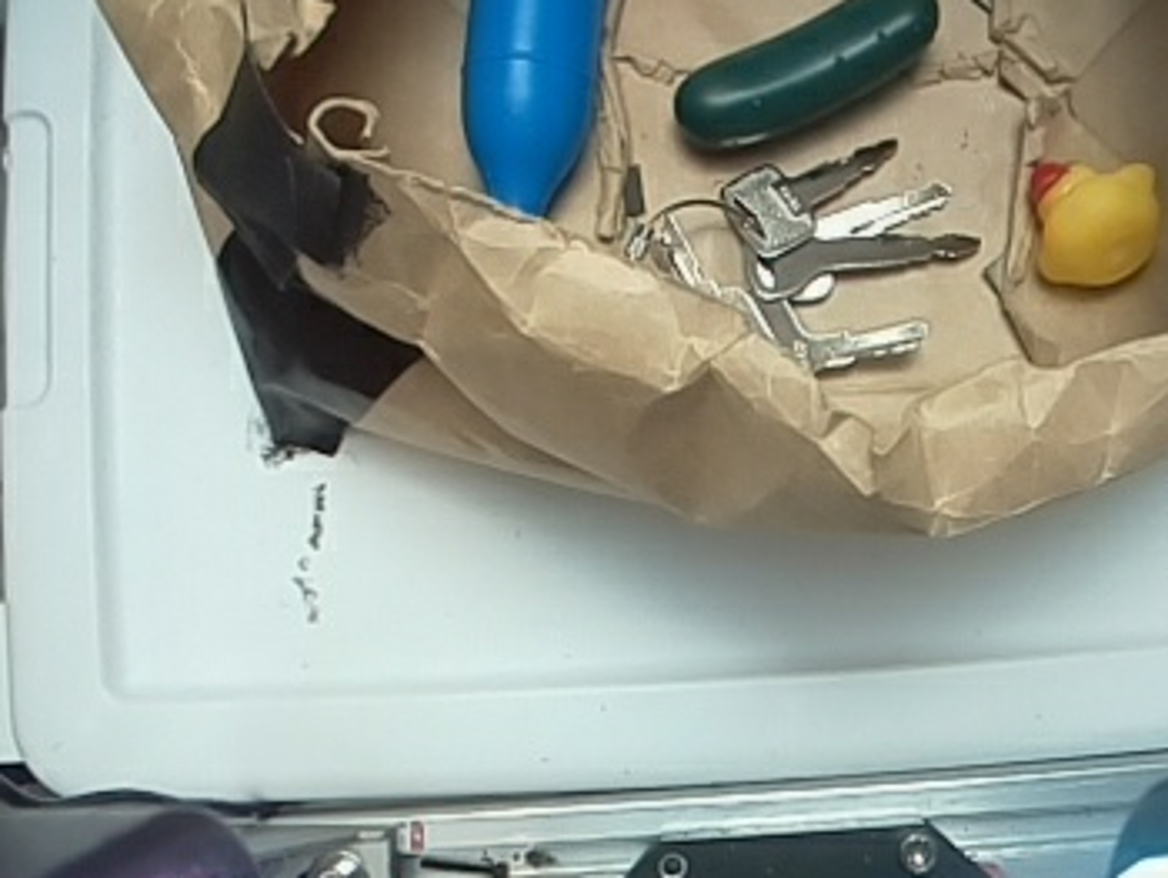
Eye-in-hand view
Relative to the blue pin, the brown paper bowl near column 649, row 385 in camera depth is closer.
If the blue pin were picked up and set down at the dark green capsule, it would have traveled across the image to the right.
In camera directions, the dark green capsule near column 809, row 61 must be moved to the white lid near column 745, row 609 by 1.6 centimetres left, 14.2 centimetres down and 0.7 centimetres forward.
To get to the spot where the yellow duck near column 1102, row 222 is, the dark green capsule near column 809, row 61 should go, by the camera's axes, 7.3 centimetres right, 4.3 centimetres down and 0.8 centimetres back.
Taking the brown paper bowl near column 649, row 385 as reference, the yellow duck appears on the right side in the photo.
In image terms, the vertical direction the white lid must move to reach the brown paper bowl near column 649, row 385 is up.
